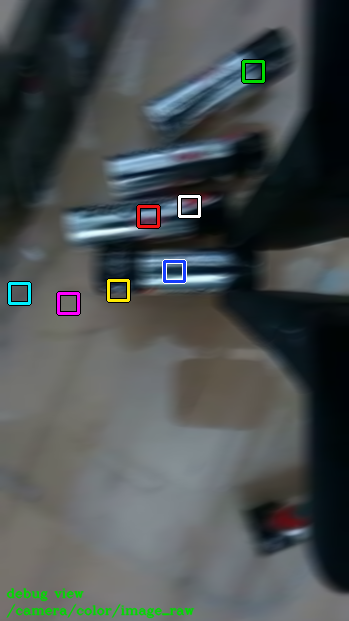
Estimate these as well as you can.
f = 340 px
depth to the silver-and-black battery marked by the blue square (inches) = 3.8
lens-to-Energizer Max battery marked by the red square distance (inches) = 3.8
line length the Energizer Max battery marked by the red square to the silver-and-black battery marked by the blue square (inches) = 0.7
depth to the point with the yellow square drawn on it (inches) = 4.0
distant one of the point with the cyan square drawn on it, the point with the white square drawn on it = point with the cyan square drawn on it
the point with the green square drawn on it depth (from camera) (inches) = 4.0
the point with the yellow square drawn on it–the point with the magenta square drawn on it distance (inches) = 1.1
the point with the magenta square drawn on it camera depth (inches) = 4.7
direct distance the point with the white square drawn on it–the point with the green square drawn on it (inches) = 1.9
